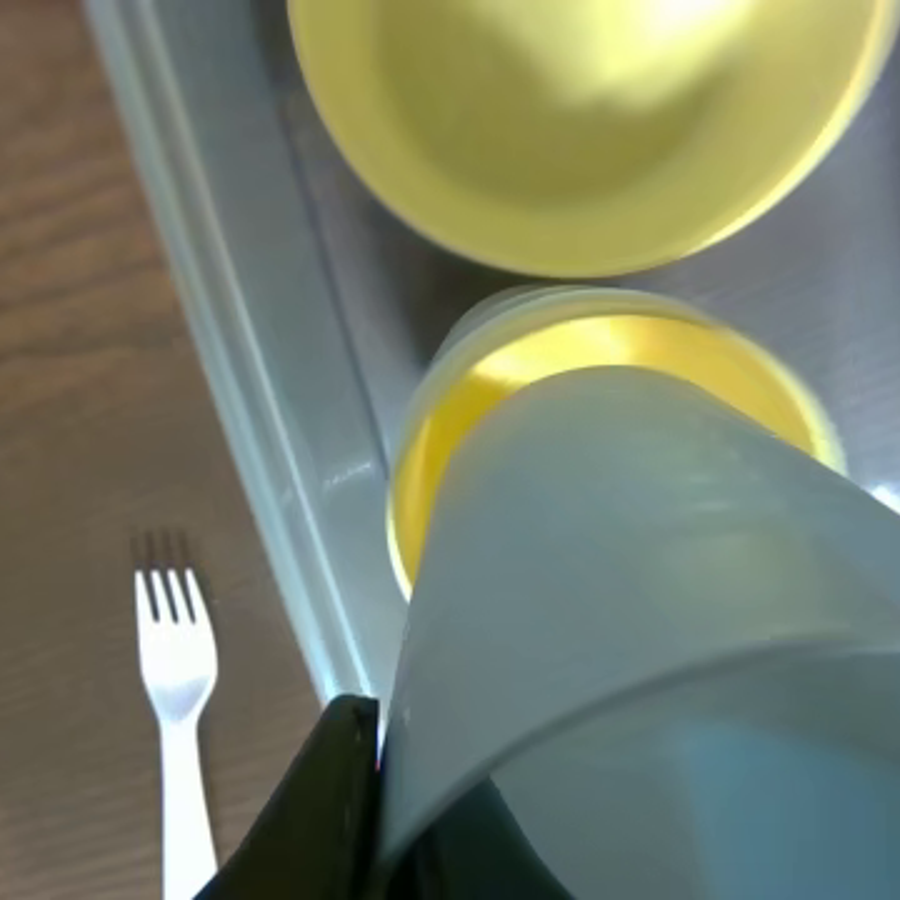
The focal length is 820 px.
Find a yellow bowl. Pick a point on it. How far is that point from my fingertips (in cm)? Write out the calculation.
Where the fingertips would meet: at (367, 738), depth ≈ 9.5 cm
Yellow bowl: at (578, 133), depth ≈ 20.1 cm
Ahead = object depth - fingertip depth = 20.1 - 9.5 = 10.6 cm
Right of the fingertips ≈ 5.1 cm
Down from the fingertips ≈ -11.3 cm
Distance = √(ahead² + right² + down²) = √(10.6² + 5.1² + (-11.3)²) = 16.3 cm
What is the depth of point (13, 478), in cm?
25.9
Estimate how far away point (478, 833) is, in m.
0.066
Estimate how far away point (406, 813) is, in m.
0.068
